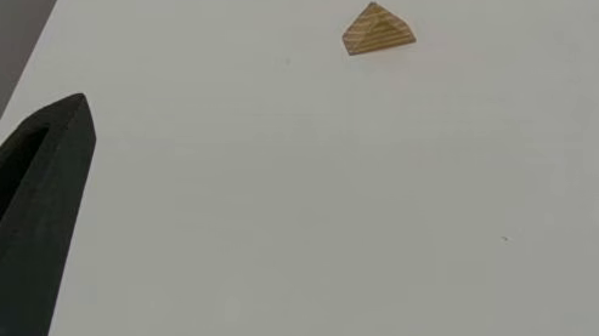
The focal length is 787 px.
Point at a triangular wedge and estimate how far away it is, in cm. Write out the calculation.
Location: (378, 31)
Endpoints: (342, 33), (404, 21)
Size in pixels = sqrt((404 - 342)**2 + (33 - 21)**2) = 63 px
Physical size ~ 4.4 cm
Depth = focal length * physical size / size in pixels = 787 * 4.4 / 63 = 55.0 cm
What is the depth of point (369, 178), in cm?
44.9
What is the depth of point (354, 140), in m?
0.47
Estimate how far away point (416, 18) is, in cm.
56.5
